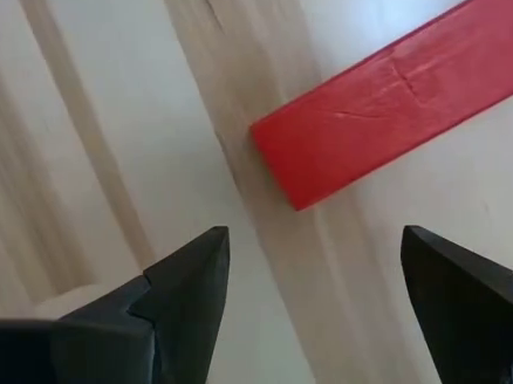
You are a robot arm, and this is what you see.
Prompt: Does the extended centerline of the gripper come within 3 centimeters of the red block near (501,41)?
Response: No

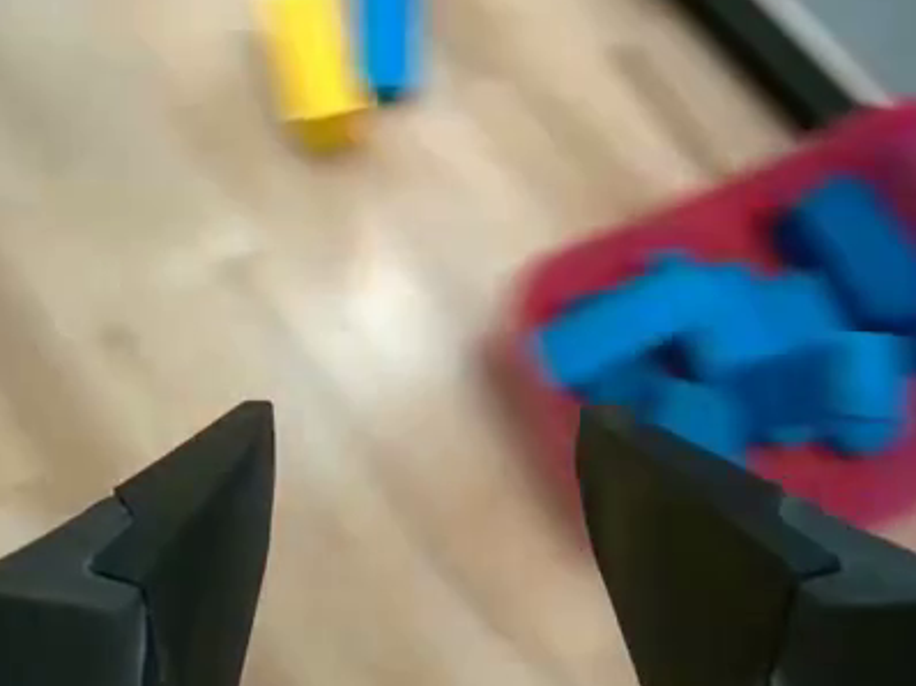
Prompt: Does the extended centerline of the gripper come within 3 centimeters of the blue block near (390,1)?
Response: No

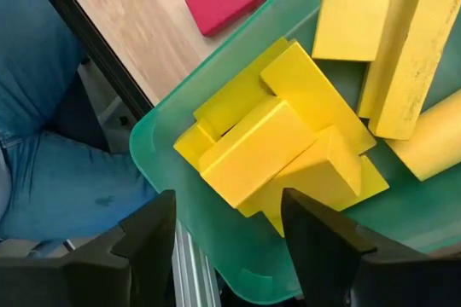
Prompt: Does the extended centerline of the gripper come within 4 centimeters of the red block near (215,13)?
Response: No

